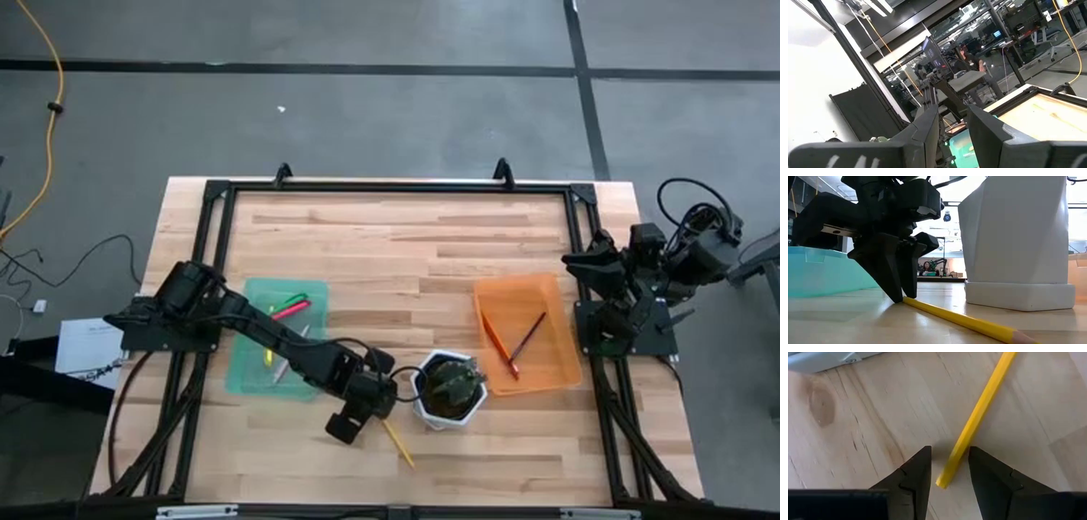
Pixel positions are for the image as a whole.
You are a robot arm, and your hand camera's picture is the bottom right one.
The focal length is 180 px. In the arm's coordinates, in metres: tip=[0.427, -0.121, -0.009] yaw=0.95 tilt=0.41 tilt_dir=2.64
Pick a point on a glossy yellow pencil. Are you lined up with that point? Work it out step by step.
Glossy yellow pencil: pixel (982, 412)
Spot straight below the gripper: (953, 455)
Gap right in the picture ≈ 0.017 m
Gap up in the picture ≈ 0.026 m
Picture right, in the arm's axes = (cos(yaw), sin(yaw)) = (cos(0.95), sin(0.95)) = (0.582, 0.813)
Picture up, in the arm's axes = (-sin(yaw), cos(yaw)) = (-0.813, 0.582)
Move = gap right × picture right + gap up × picture up = 0.017 × (0.582, 0.813) + 0.026 × (-0.813, 0.582) = (-0.011, 0.029) m
New position = tip + move = (0.427, -0.121) + (-0.011, 0.029) = (0.416, -0.092) m
Distance to move = √((-0.011)² + 0.029²) = 0.031 m
Lined up (within 0.02 m)? 0.031 ≥ 0.02, so no
